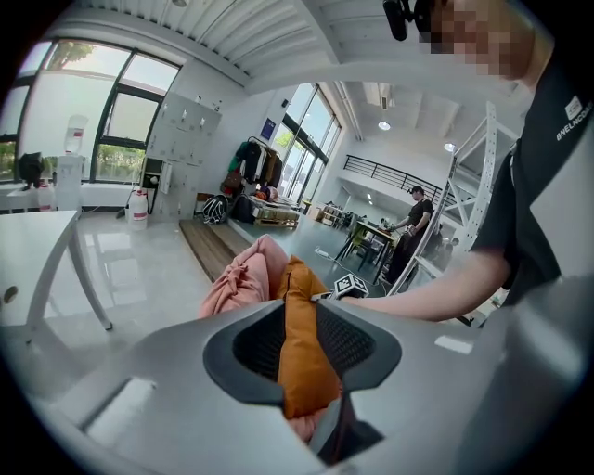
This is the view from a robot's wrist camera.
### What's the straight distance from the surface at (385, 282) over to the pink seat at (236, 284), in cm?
~251.5 centimeters

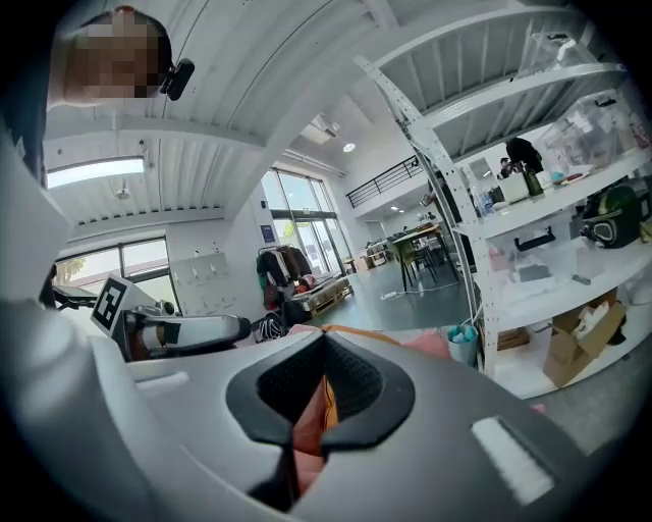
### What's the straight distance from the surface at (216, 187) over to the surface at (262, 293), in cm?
~219.6 centimeters

